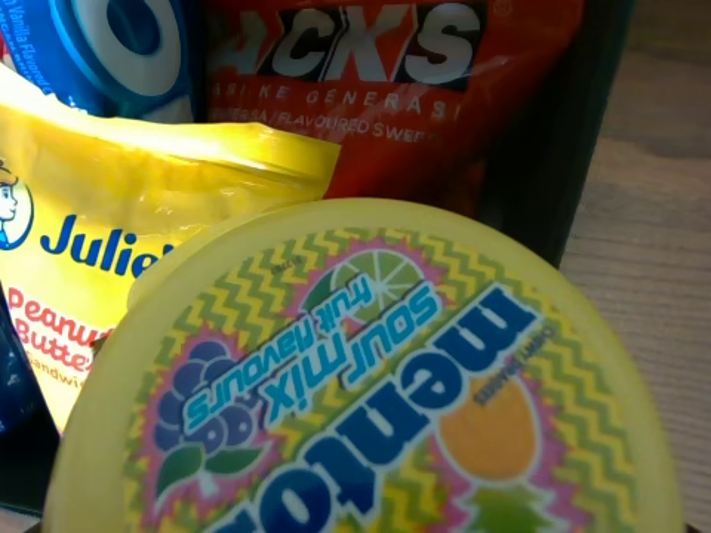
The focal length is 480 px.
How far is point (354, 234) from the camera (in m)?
0.079
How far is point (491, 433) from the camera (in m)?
0.064
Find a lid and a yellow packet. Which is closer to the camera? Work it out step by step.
Lid: pixel (360, 375), depth ≈ 6.7 cm
Yellow packet: pixel (101, 190), depth ≈ 10.0 cm
Depths: 6.7 < 10.0
Answer: lid
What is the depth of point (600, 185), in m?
0.150
